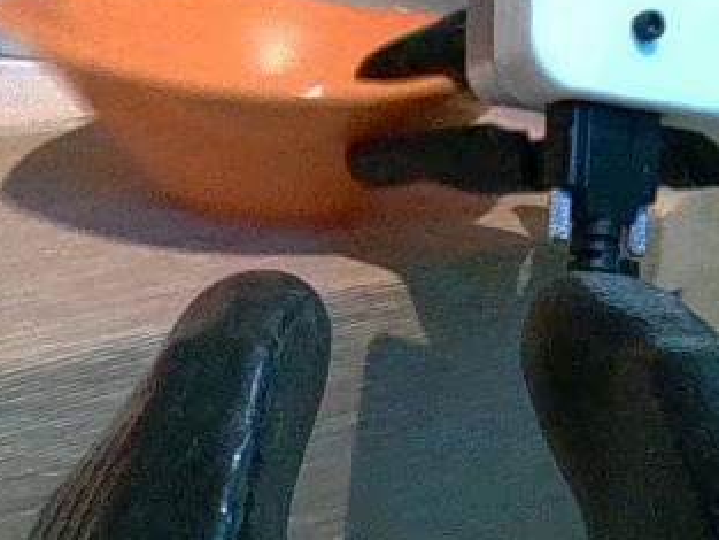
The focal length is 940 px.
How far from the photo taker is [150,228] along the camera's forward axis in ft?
0.980

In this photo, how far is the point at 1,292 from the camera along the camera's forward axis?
10.04 inches

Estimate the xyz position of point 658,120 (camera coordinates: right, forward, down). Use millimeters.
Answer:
(56, 173, -28)

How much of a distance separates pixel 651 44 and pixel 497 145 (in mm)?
65

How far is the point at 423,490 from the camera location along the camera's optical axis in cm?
31.5

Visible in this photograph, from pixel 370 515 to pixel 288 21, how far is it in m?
0.204

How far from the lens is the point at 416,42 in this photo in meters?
0.240

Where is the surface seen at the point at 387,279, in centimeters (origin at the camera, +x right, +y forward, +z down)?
(0.8, 27.0, 0.2)

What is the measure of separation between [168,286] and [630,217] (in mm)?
134

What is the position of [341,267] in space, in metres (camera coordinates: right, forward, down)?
(-0.005, 0.274, -0.001)

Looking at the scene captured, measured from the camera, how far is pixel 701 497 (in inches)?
2.52

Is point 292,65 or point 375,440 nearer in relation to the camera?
point 375,440

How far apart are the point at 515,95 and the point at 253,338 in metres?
0.104

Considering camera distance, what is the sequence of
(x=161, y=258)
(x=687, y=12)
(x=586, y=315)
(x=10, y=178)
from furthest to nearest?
(x=10, y=178) > (x=161, y=258) > (x=687, y=12) > (x=586, y=315)

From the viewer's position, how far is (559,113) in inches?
6.67

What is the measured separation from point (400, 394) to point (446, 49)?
0.362 feet

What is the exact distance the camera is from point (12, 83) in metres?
0.516

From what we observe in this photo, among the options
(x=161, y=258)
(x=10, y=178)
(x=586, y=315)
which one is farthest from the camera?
(x=10, y=178)

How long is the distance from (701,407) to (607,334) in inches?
0.62

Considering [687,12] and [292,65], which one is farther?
[292,65]

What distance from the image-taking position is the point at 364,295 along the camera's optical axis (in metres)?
0.268

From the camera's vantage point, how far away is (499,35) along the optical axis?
0.163 meters
